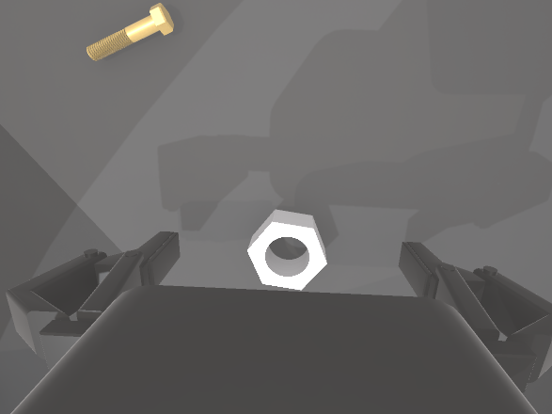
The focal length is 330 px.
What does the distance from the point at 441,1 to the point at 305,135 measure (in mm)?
73

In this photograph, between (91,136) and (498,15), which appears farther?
(91,136)

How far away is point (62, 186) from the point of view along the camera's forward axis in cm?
16.4

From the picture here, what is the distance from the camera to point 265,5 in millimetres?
132

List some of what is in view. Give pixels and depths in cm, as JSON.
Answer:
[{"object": "bolt", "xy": [133, 33], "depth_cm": 13.3}, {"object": "nut", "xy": [283, 267], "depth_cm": 16.0}]

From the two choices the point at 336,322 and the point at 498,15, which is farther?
the point at 498,15

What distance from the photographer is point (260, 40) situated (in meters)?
0.14

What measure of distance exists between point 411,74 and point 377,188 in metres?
0.05

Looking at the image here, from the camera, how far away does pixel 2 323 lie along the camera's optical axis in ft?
0.64

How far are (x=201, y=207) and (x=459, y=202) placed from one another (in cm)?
12.4

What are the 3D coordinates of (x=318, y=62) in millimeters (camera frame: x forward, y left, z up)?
(137, -18, 60)

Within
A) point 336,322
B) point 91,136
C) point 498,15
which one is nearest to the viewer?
point 336,322

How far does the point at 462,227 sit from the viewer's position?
15.6 cm

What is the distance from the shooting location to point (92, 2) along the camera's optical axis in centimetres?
13.7

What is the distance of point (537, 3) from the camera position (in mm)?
125

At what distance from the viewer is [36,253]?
0.584 feet

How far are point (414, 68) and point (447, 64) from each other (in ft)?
0.04

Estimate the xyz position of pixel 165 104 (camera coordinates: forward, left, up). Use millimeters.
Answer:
(148, 49, 45)
